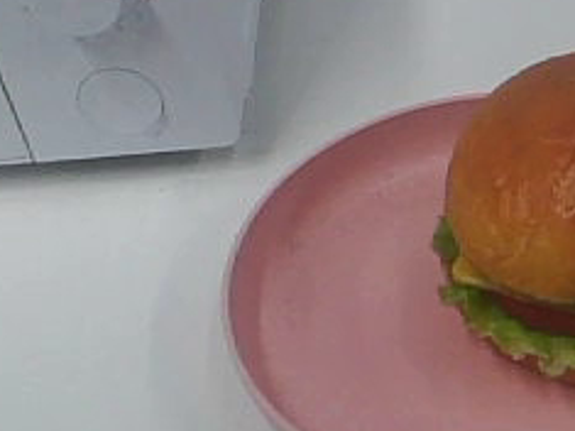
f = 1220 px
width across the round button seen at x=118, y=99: 4 cm
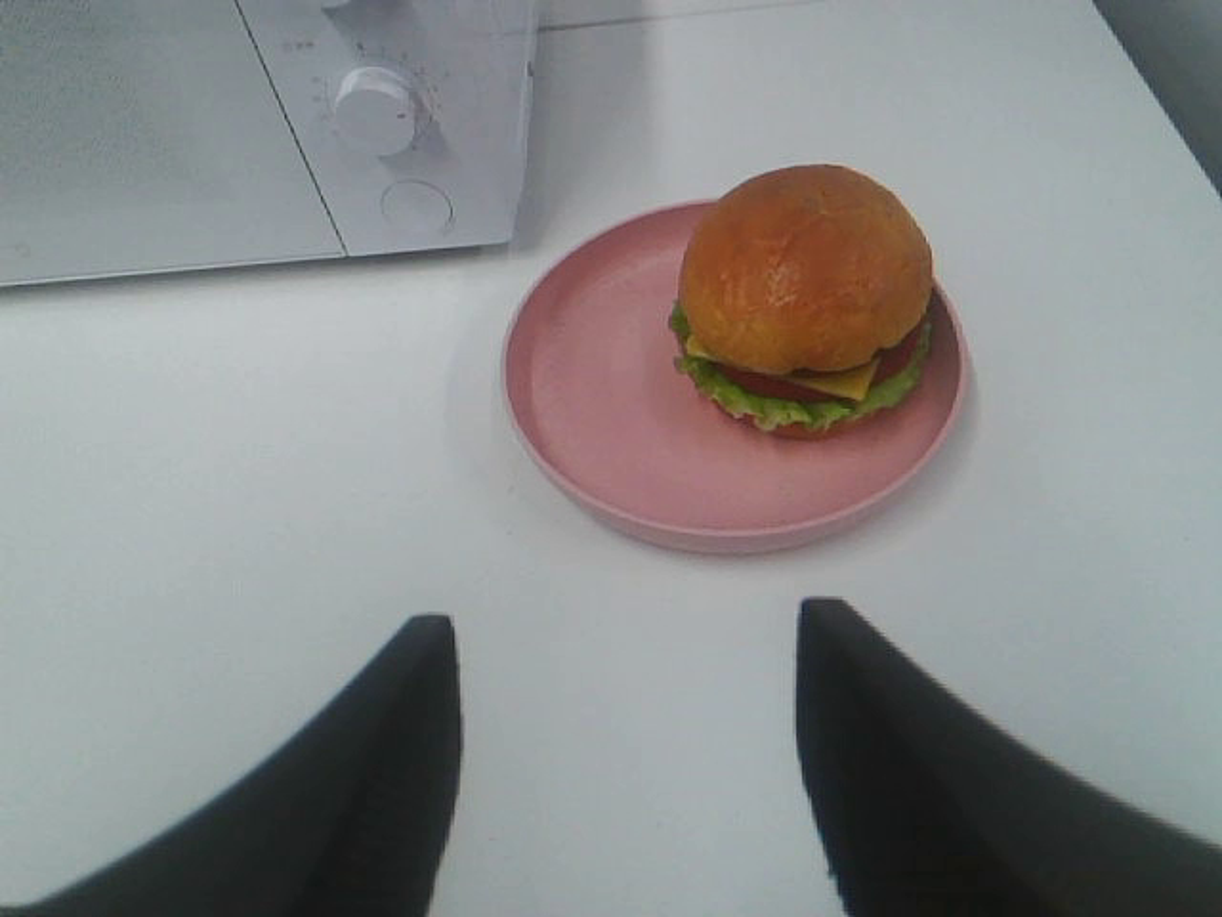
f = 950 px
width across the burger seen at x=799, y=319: 11 cm
